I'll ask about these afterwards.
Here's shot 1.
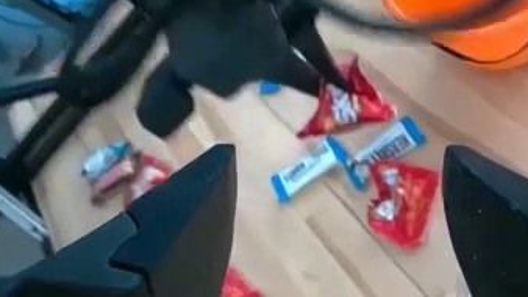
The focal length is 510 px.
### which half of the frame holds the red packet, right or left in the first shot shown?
Right.

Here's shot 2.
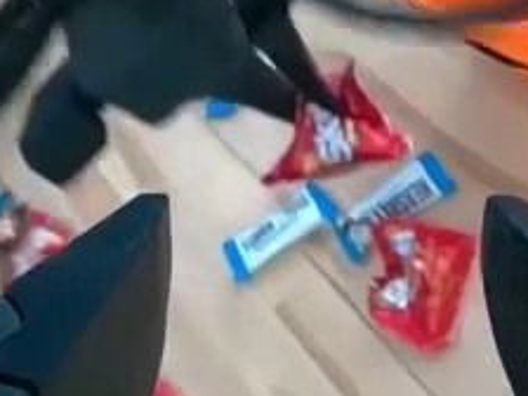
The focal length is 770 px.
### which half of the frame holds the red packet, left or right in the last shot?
Right.

